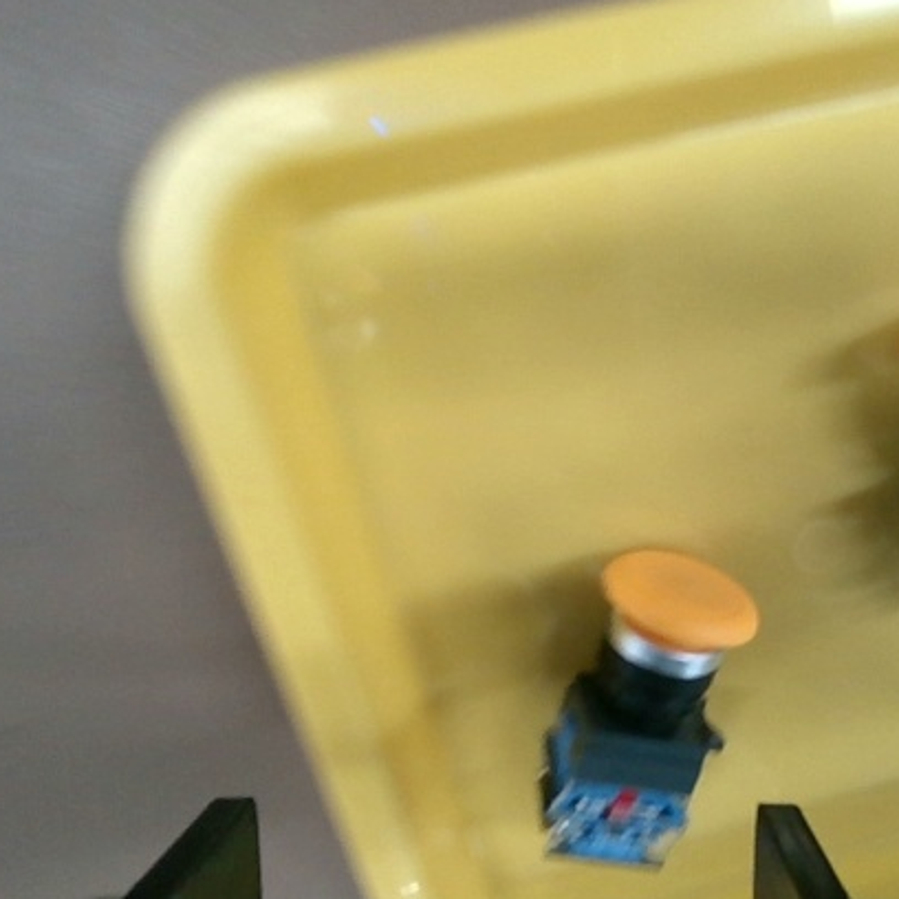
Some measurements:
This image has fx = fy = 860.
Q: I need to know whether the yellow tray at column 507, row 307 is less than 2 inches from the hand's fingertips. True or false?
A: False.
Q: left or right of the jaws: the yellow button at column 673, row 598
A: Right.
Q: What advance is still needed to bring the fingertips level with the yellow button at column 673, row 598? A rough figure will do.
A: 2 inches.
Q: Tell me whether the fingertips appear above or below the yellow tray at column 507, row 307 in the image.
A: Below.
